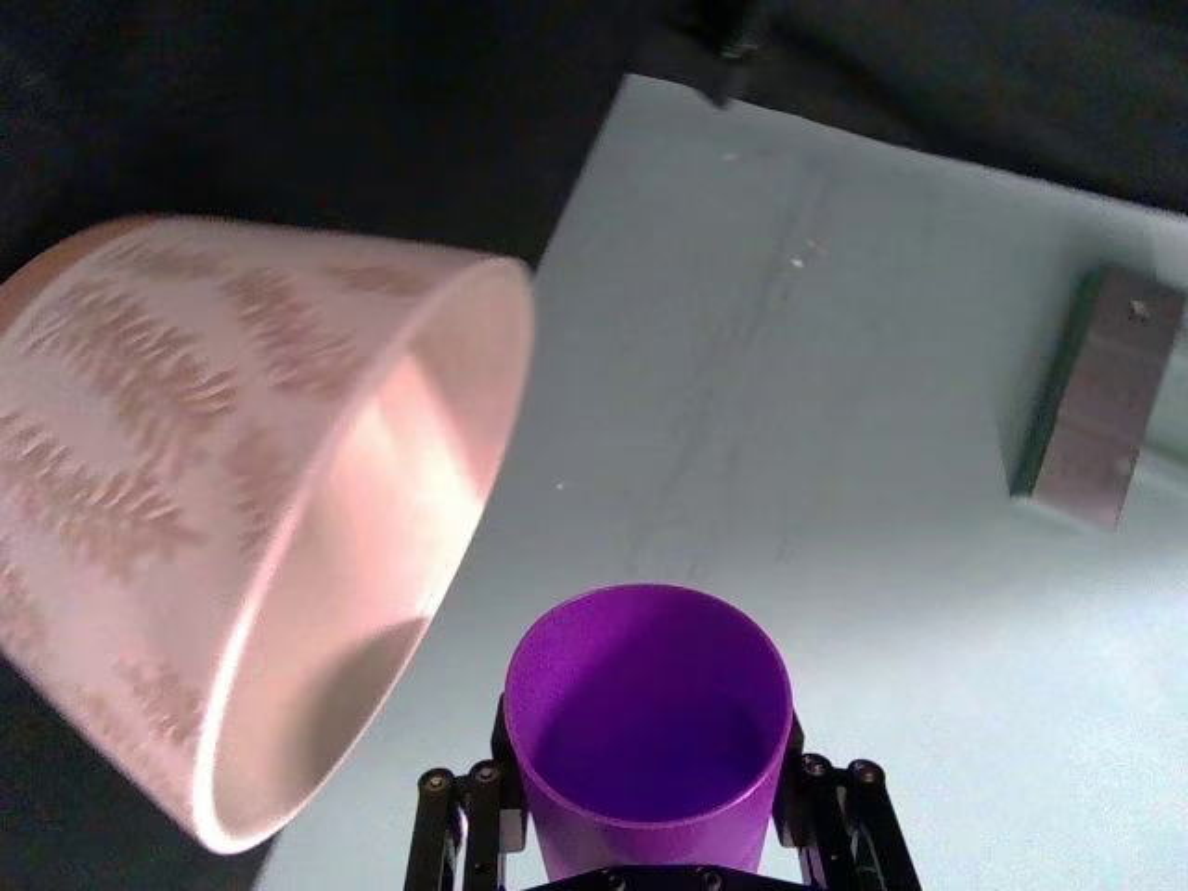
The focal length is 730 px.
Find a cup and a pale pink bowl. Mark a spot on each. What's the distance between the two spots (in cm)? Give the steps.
Cup: pixel (648, 730), depth ≈ 16.6 cm
Pale pink bowl: pixel (244, 522), depth ≈ 10.6 cm
Difference across the image ≈ 8.3 cm
Depth difference = 16.6 − 10.6 = 6.0 cm
Distance = √(difference across the image² + depth difference²) = √(8.3² + 6.0²) = 10.2 cm
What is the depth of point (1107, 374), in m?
0.738
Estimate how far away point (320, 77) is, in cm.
19.7
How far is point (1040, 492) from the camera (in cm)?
72.8
